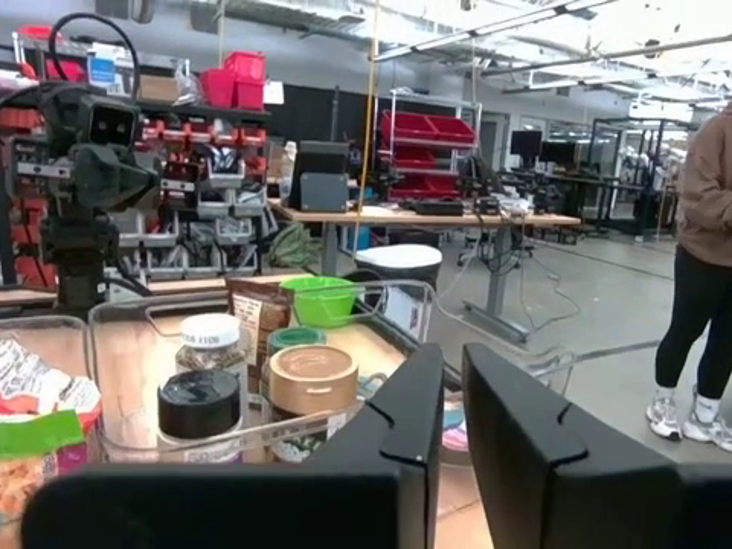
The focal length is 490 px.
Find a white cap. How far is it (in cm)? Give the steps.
Location: (208, 330)
Edges: (180, 330), (240, 330)
Apparent size = 240 − 180 = 60 px
Real size ≈ 4.5 cm
Distance from the camera = focal length × real size ÷ apparent size = 490 × 4.5 ÷ 60 = 36.8 cm
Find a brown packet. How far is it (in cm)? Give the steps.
Location: (258, 302)
Edges: (259, 284), (259, 403)
Apparent size = 403 − 284 = 119 px
Real size ≈ 11.6 cm
Distance from the camera = focal length × real size ÷ apparent size = 490 × 11.6 ÷ 119 = 47.8 cm
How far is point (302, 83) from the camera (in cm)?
502.5
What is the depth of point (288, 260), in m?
3.69
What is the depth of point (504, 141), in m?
5.56
